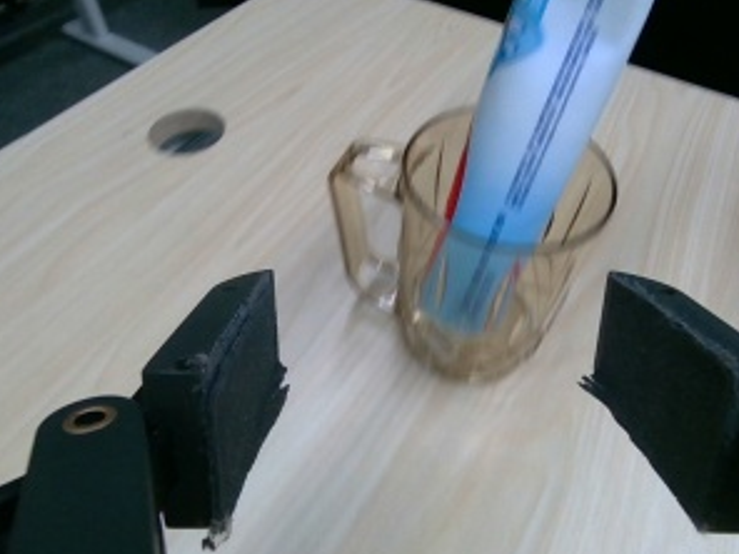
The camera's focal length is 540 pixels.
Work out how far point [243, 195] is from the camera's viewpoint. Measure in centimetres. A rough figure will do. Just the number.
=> 33
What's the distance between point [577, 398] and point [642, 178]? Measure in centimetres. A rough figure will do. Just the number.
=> 17
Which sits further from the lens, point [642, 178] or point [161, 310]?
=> point [642, 178]
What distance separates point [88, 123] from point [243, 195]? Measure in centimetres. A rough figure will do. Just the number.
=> 13
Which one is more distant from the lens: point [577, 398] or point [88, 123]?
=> point [88, 123]
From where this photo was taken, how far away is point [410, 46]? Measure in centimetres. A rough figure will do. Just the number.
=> 43
